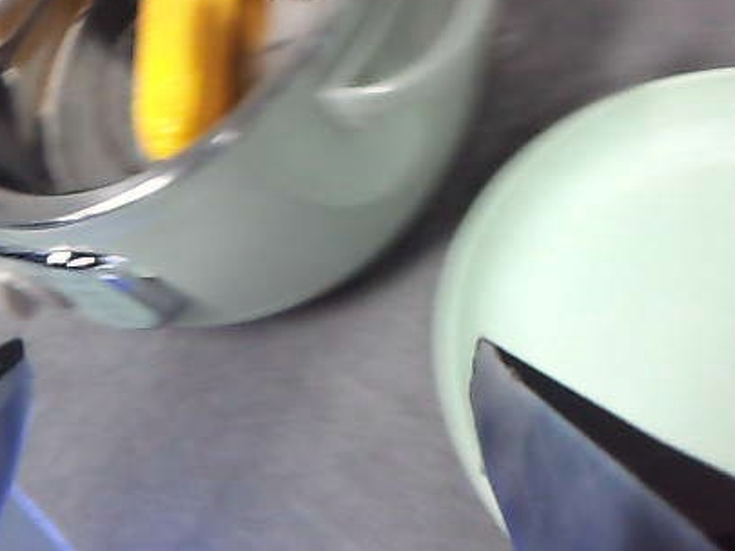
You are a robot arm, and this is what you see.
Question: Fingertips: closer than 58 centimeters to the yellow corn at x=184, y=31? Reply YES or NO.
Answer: YES.

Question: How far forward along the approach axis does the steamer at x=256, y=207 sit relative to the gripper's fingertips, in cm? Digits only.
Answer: 14.0

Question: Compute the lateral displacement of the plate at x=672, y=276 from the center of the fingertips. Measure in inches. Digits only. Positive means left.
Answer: -6.1

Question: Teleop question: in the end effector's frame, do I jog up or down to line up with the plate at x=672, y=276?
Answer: down

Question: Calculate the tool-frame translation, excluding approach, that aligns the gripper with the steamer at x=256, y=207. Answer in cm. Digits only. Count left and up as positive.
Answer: (-0.2, -2.8)

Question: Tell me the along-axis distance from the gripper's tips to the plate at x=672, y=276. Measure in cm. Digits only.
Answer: 15.5

